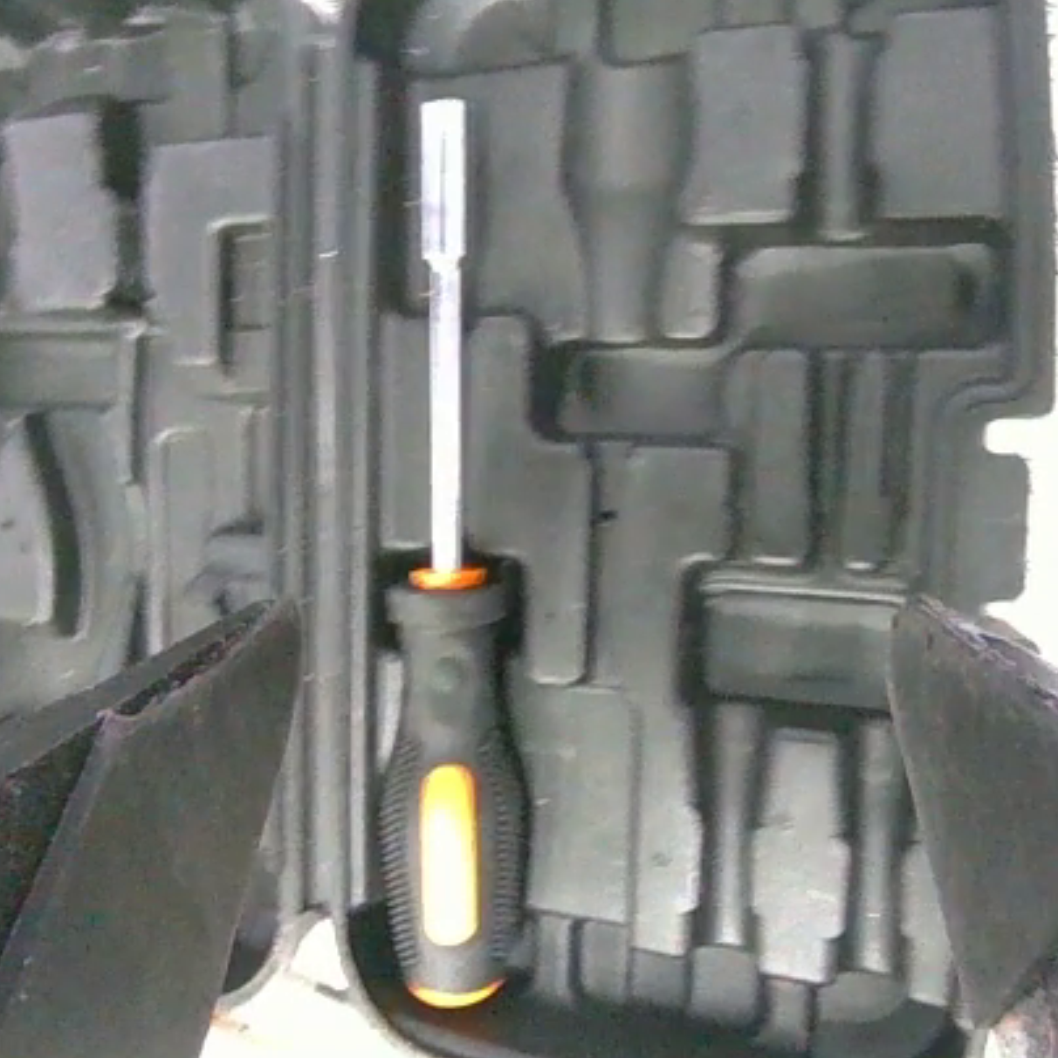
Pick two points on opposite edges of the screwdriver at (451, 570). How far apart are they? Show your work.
True size ≈ 20.0 cm
Opposite edges: (451, 100), (451, 1006)
Size in pixels = 1006 - 100 = 906 px
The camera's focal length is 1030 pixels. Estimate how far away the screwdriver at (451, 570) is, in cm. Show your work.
Depth = focal length × true size / size in pixels = 1030 × 20.0 / 906 = 22.7 cm
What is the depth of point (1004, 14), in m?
0.18
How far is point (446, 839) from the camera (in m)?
0.22
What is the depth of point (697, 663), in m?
0.21
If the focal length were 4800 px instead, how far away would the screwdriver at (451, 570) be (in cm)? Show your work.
Depth = focal length × true size / size in pixels = 4800 × 20.0 / 906 = 106.0 cm
